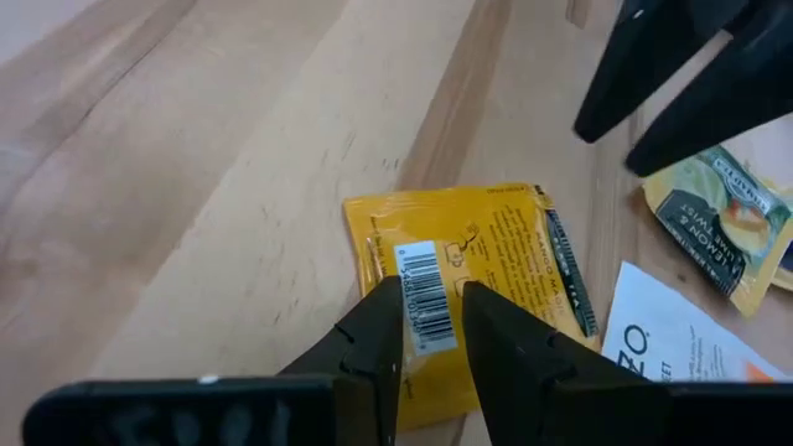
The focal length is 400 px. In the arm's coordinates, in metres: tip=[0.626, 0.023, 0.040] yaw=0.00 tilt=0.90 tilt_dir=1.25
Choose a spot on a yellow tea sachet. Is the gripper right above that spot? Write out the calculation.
Yellow tea sachet: at (497, 248)
Going straight down, the gripper lands at: (431, 300)
Gap right in the image ≈ 0.022 m
Gap up in the image ≈ 0.018 m
Image right, in the arm's axes = (cos(yaw), sin(yaw)) = (cos(0.00), sin(0.00)) = (1.000, 0.000)
Image up, in the arm's axes = (-sin(yaw), cos(yaw)) = (0.000, 1.000)
Move = gap right × image right + gap up × image up = 0.022 × (1.000, 0.000) + 0.018 × (0.000, 1.000) = (0.022, 0.018) m
Target = tip + move = (0.626, 0.023) + (0.022, 0.018) = (0.648, 0.041) m
Distance to move = √(0.022² + 0.018²) = 0.028 m
Lined up (within 0.02 m)? 0.028 ≥ 0.02, so no
